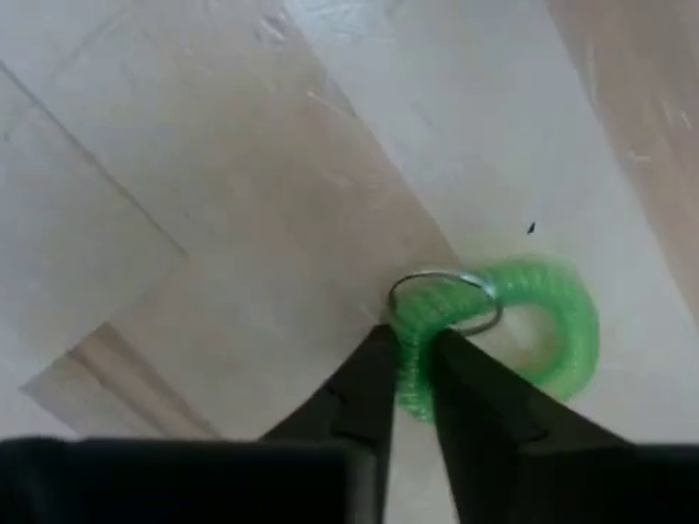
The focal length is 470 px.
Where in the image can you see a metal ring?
(443, 303)

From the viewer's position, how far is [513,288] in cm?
10.2

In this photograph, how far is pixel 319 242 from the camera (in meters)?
0.091

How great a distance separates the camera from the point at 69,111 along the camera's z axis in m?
0.075

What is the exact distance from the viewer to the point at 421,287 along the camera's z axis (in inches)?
3.90

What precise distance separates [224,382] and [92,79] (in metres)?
0.059

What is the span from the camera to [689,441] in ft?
0.456

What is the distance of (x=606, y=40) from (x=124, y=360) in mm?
112

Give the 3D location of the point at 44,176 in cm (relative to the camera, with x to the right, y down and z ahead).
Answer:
(-4.9, -1.4, 7.7)

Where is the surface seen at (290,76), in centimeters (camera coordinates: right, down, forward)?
(-1.0, -3.2, 8.1)

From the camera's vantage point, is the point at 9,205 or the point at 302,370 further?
the point at 302,370

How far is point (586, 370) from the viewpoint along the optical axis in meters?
0.112

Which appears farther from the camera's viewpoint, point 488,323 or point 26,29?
point 488,323

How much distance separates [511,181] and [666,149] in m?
0.038

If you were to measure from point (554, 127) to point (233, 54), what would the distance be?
63 millimetres

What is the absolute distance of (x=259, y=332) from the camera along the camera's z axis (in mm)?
94

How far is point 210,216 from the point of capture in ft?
0.279
